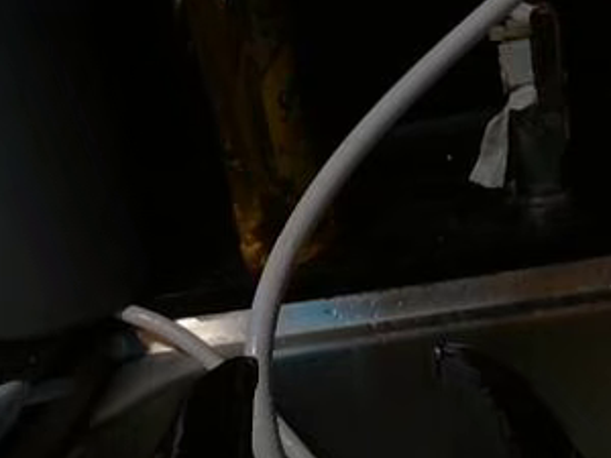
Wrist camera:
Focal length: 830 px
1. Where along the depth axis is the spot at [318, 383], counting from the camera? Round it.
45 cm
2. Tell me how far into the scene the spot at [461, 275] sits, measured from the camera. Round it.
46 cm
3. What is the distance between the camera and the spot at [249, 1]? Round it.
44 cm
4. If you measured straight from the spot at [1, 345] to the spot at [461, 275] with a ruler, what would you get? Round it.
26 cm
5. Tell me how far into the scene the spot at [200, 324] sits, measured from the camera. Round it.
47 cm
6. Estimate the distance between the camera and the spot at [39, 186]. Round it.
43 cm
7. What depth would a depth sensor at the camera report for the spot at [1, 345]? Round it.
46 cm
8. Estimate depth: the spot at [544, 330]. Round it.
43 cm
